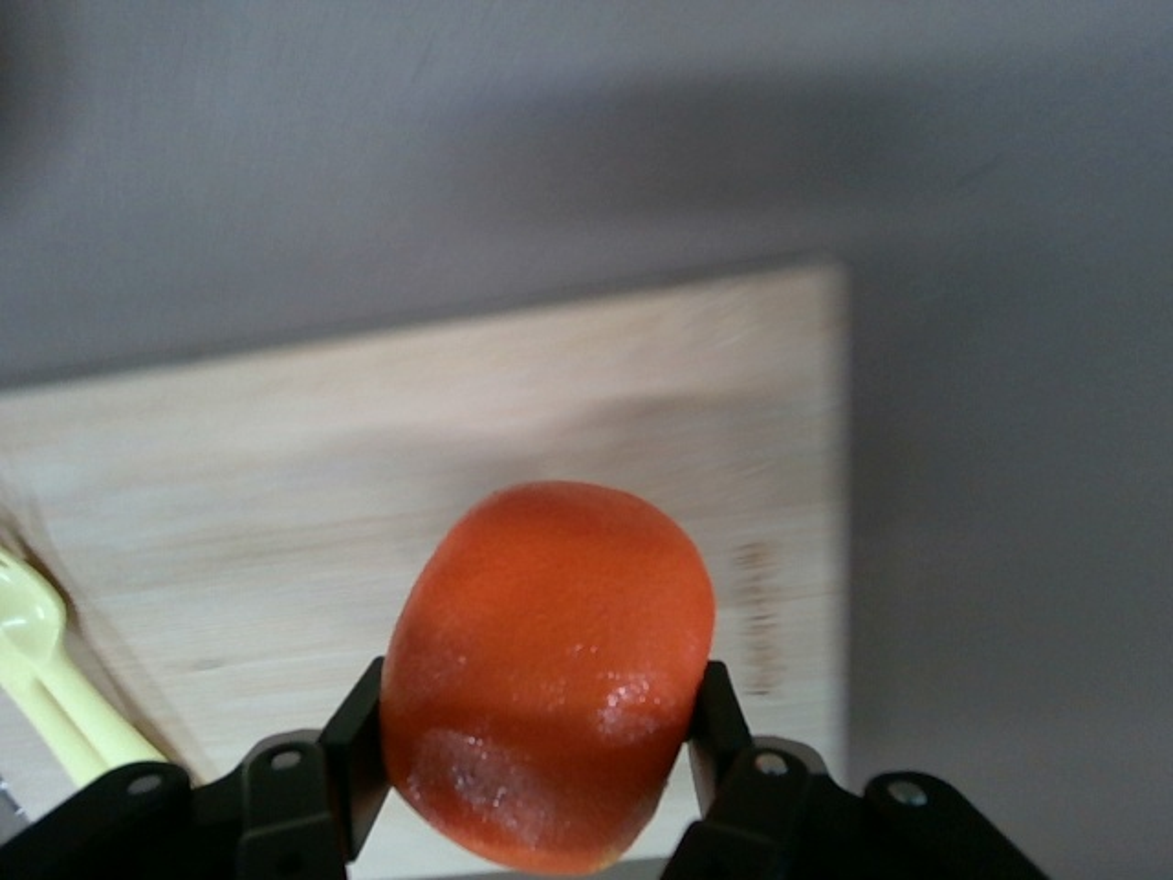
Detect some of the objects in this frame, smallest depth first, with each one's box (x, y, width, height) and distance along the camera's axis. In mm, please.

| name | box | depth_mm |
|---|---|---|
| wooden board | [0, 266, 847, 612] | 229 |
| light green plastic spoon | [0, 548, 165, 237] | 258 |

